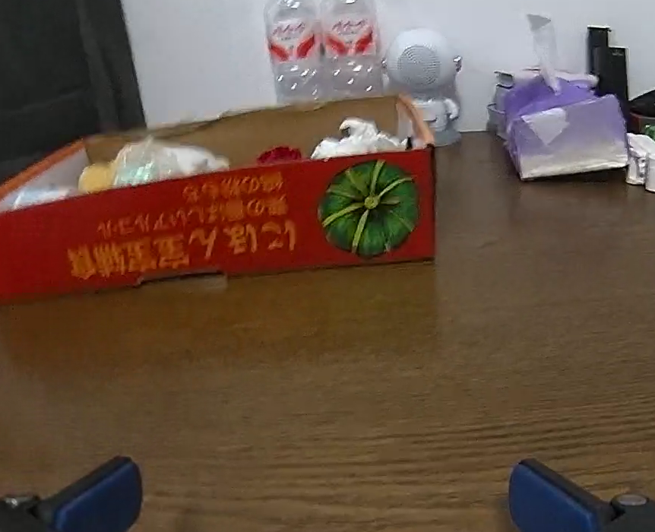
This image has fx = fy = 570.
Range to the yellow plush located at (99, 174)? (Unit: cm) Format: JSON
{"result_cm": 47.4}
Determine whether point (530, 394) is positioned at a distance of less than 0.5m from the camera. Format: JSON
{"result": true}
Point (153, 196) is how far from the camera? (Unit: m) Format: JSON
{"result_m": 0.332}
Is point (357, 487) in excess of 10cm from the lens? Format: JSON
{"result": true}
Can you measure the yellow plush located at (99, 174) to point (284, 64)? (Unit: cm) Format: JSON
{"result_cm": 25.8}
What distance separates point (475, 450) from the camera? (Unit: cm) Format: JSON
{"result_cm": 19.9}
